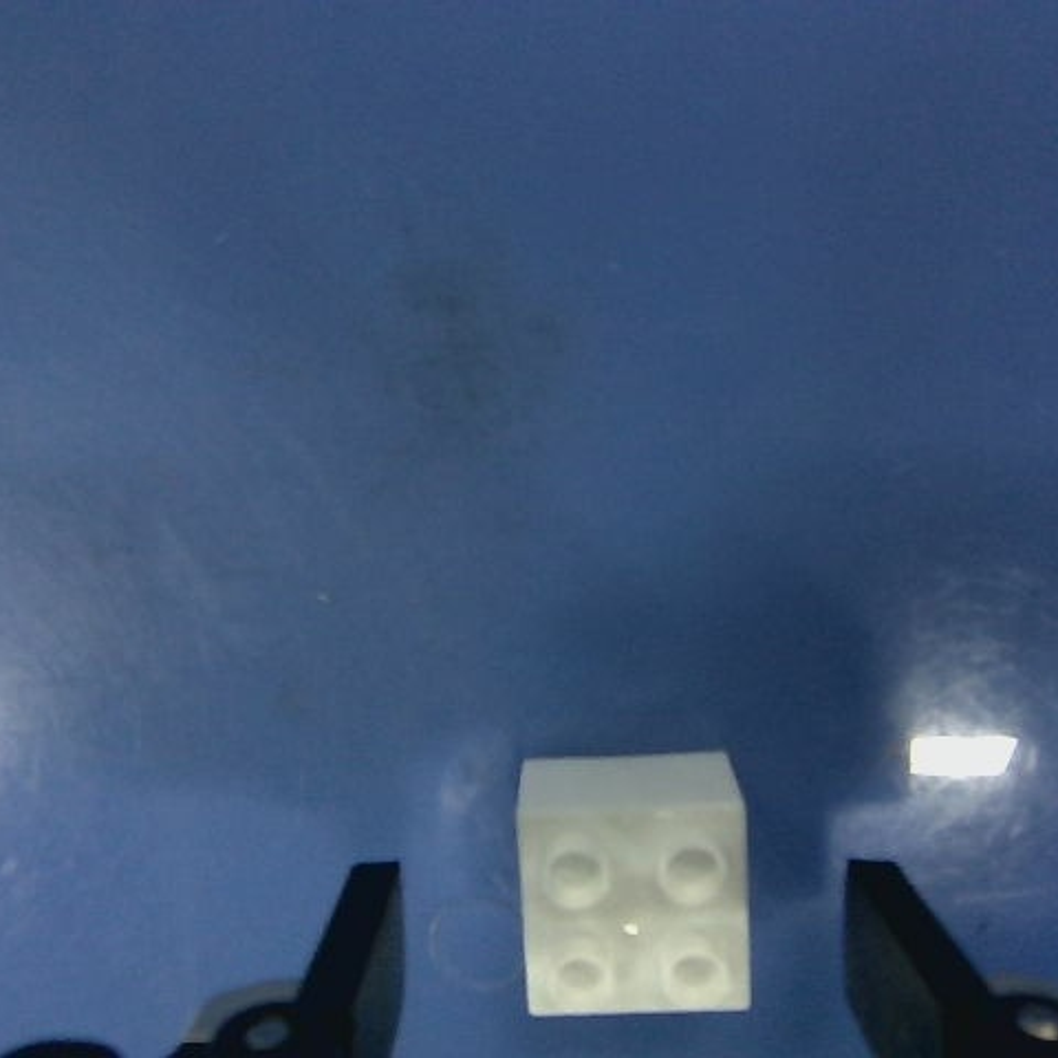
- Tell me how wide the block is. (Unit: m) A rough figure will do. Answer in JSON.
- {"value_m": 0.03}
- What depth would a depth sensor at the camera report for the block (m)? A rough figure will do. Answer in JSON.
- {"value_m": 0.15}
